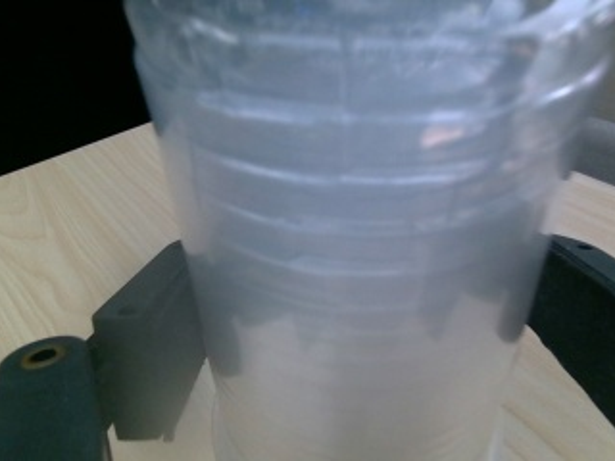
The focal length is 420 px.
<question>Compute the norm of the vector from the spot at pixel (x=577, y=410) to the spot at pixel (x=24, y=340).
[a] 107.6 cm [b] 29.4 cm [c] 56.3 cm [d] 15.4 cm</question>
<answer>[b] 29.4 cm</answer>
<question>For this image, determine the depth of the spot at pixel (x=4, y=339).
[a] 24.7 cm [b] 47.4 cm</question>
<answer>[a] 24.7 cm</answer>
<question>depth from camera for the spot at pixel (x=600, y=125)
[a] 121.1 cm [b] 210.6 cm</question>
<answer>[a] 121.1 cm</answer>
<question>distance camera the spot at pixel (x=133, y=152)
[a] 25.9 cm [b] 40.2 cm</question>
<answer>[b] 40.2 cm</answer>
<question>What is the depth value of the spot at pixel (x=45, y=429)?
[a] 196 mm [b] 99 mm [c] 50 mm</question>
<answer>[c] 50 mm</answer>
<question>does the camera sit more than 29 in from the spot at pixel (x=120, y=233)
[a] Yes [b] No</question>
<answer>[b] No</answer>
